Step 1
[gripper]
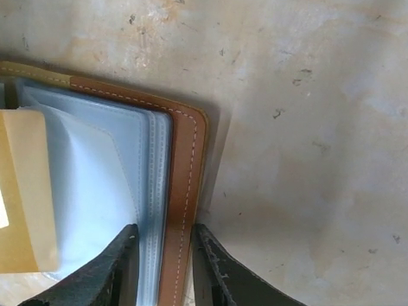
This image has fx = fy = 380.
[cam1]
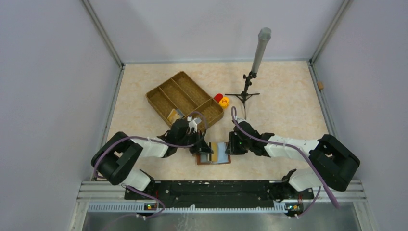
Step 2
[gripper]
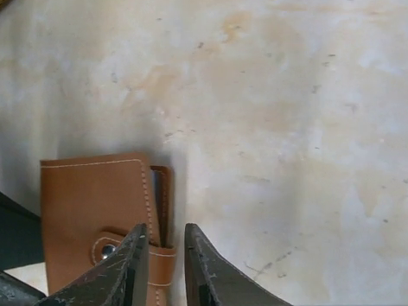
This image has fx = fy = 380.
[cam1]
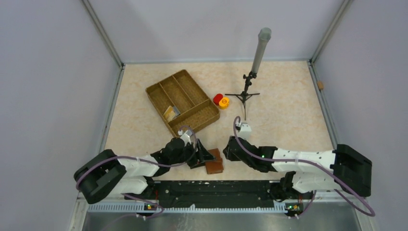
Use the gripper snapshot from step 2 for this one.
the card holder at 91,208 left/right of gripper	left
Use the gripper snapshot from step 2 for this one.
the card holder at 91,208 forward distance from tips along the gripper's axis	4 cm
